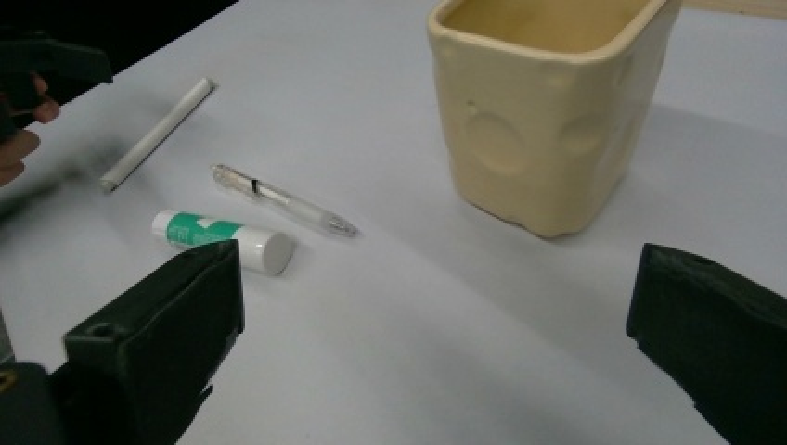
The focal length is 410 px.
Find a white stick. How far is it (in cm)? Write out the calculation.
Position in the image: (149, 143)
Edge pixels: (103, 188), (211, 81)
Apparent span = sqrt((211 - 103)^2 + (188 - 81)^2) = 152 px
Actual span: about 14.5 cm
Depth = focal length * actual span / apparent span = 410 * 14.5 / 152 = 39.1 cm
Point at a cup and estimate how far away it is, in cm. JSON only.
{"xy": [548, 63], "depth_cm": 13.7}
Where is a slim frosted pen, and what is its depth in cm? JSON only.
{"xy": [227, 177], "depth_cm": 30.4}
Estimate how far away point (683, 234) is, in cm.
19.9
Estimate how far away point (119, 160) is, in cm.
37.2
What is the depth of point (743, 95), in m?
0.241
